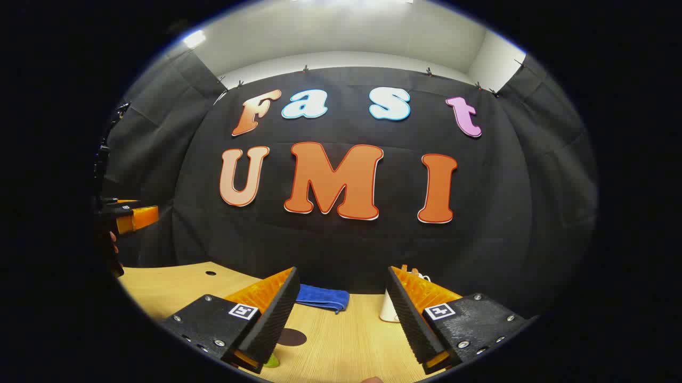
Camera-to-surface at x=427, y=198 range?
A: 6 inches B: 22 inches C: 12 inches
B
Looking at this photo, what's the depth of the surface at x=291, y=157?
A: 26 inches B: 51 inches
A
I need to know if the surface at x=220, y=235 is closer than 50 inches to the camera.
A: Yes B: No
A
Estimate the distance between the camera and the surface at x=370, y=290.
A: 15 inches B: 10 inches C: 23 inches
C
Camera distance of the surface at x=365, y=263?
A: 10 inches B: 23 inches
B
